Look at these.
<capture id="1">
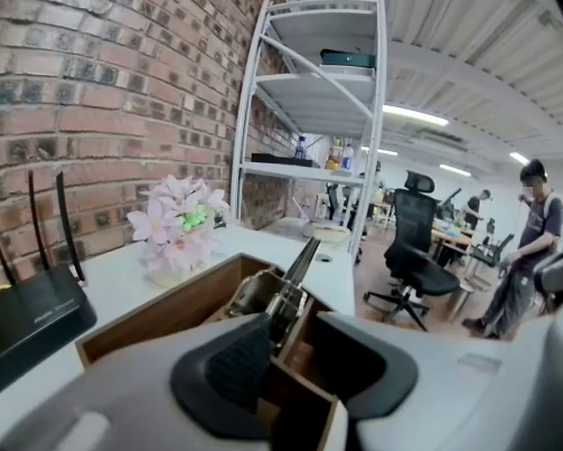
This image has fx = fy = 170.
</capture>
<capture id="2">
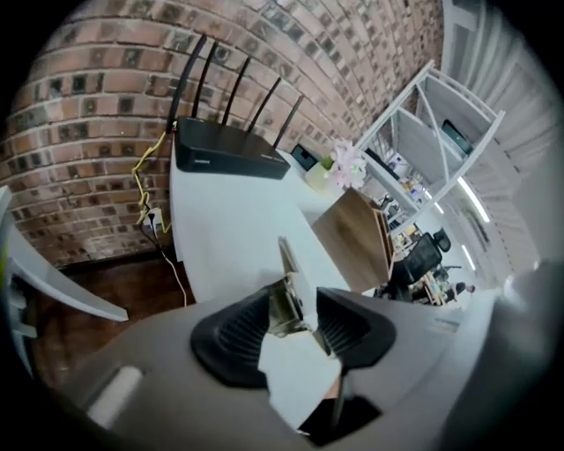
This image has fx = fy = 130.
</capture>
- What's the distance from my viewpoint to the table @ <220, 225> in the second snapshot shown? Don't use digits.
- One hundred fifty-two millimetres.
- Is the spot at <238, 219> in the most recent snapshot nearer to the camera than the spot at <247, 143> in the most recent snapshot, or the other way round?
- The spot at <238, 219> in the most recent snapshot.
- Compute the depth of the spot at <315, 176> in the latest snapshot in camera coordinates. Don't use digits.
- Four hundred sixteen millimetres.
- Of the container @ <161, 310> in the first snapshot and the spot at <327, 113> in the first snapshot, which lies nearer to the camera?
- The container @ <161, 310> in the first snapshot.
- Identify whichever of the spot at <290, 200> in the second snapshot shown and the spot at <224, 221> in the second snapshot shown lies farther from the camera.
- The spot at <290, 200> in the second snapshot shown.
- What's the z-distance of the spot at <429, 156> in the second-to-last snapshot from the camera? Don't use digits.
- Three thousand five hundred forty-one millimetres.
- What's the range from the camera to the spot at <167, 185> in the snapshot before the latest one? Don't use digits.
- Two hundred sixty-five millimetres.
